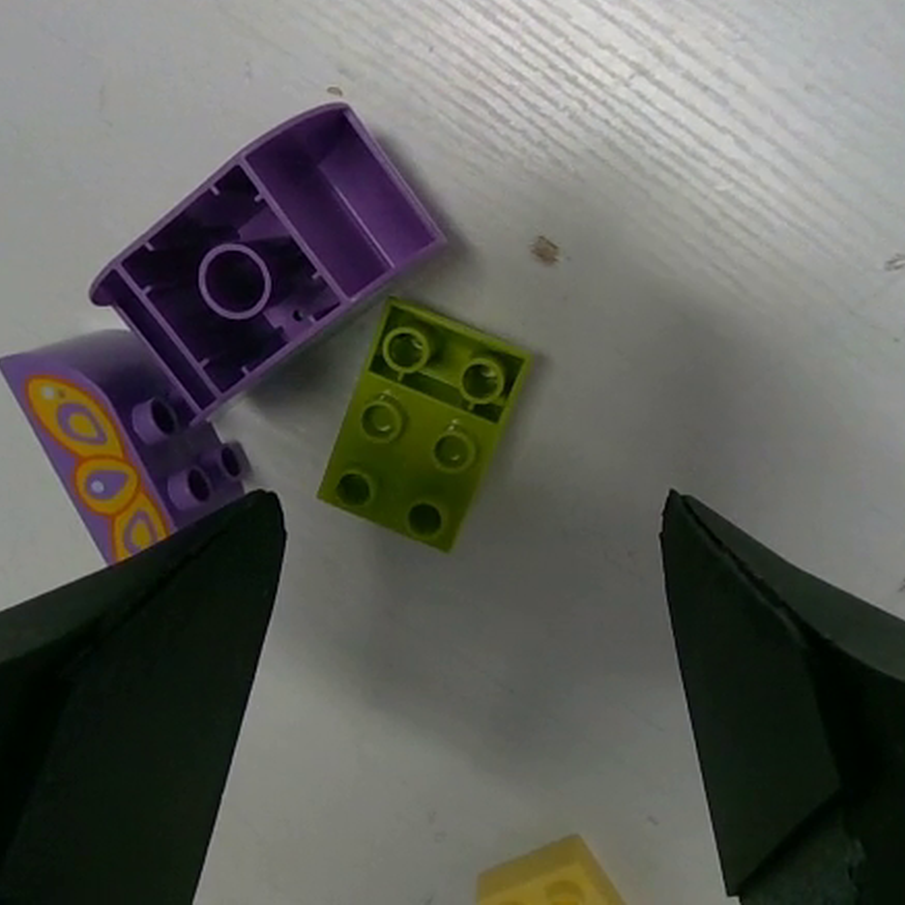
### Would a hand coming straight in from the right edge of the frame pass the yellow lego at column 562, row 872's horizontal position before reaching the purple lego at column 305, row 222's?
yes

### In the OpenGL convention, where the camera looks down the negative z axis, which object has the more negative z value, the purple lego at column 305, row 222 or the yellow lego at column 562, row 872?
the yellow lego

### Going sideways from the right border of the picture to the purple lego at column 305, row 222, would the path cross the yellow lego at column 562, row 872's horizontal position?
yes

### After rotating the image 180 degrees, would the yellow lego at column 562, row 872 be shown higher than the lime green lego at column 438, row 386?
yes

